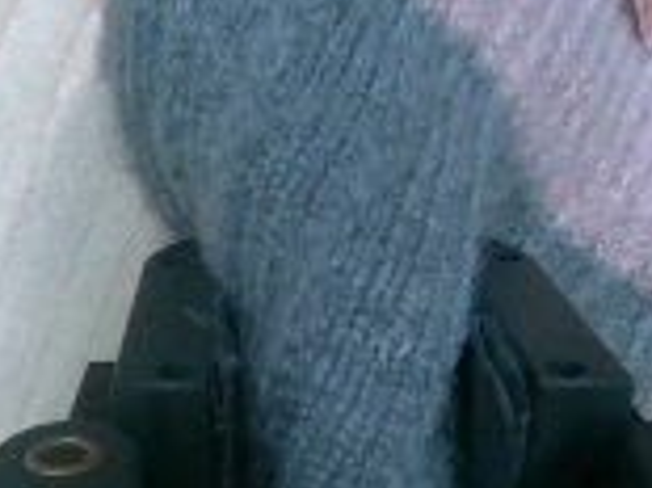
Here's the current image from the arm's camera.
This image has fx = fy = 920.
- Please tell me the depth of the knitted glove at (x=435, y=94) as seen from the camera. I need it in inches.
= 3.2
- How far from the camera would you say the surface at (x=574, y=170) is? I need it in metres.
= 0.099
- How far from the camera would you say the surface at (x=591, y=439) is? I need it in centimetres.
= 7.6
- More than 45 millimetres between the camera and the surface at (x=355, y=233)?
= Yes.
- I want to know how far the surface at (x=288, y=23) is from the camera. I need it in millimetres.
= 82
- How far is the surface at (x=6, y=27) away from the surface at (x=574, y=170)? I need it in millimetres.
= 112
